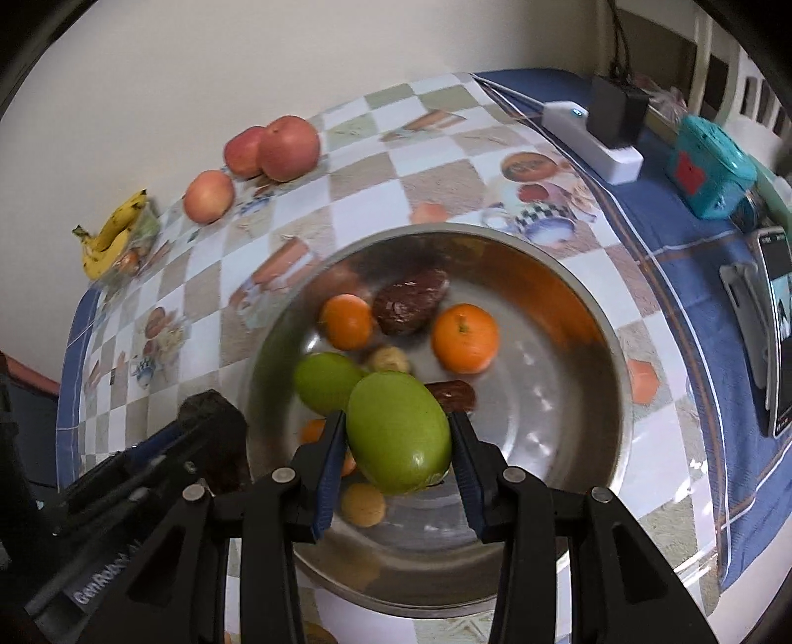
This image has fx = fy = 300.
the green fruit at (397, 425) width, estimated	3.7cm.
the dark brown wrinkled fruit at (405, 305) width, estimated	3.1cm.
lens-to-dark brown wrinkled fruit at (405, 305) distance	18.3cm.
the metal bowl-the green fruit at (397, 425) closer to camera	The green fruit.
